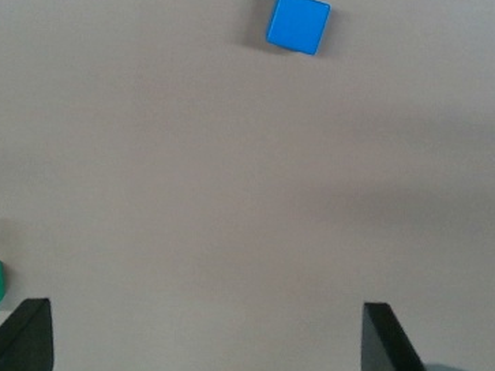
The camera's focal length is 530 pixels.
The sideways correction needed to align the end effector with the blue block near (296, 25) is 6.0 centimetres to the right.
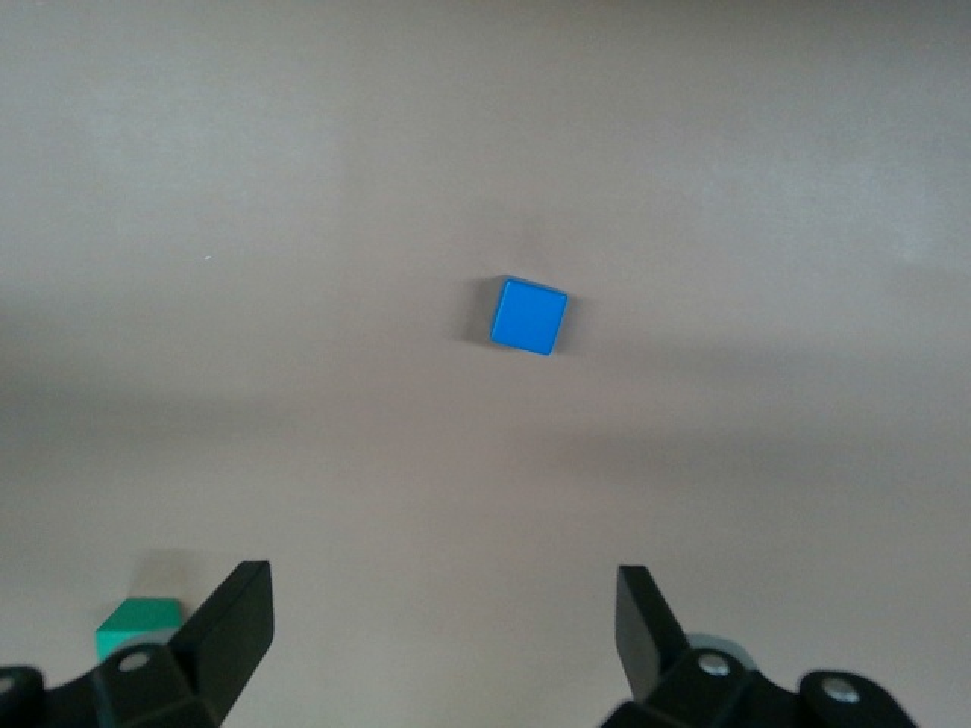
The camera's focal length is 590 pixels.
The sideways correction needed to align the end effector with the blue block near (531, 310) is 4.6 centimetres to the right.
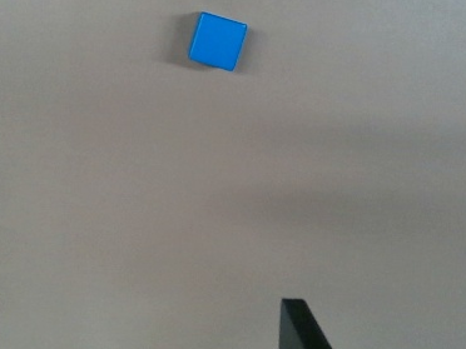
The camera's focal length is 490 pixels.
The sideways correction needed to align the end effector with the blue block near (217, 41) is 5.8 centimetres to the right.
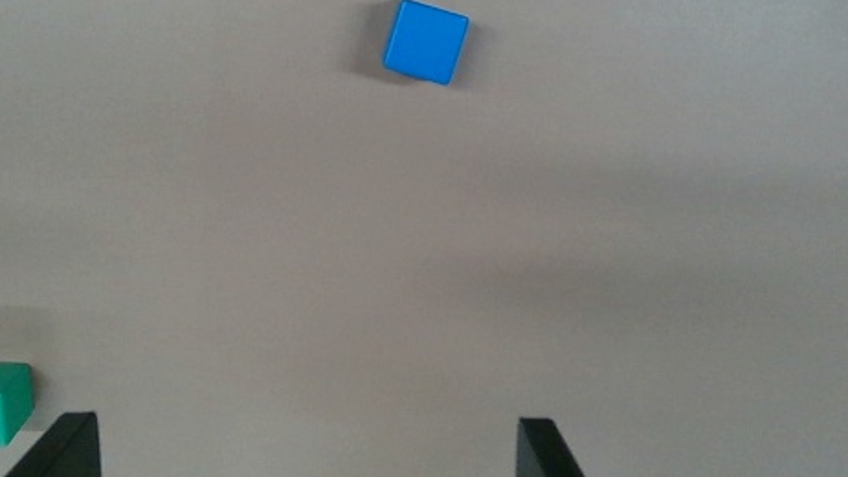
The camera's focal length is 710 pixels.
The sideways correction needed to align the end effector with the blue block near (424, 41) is 5.8 centimetres to the right.
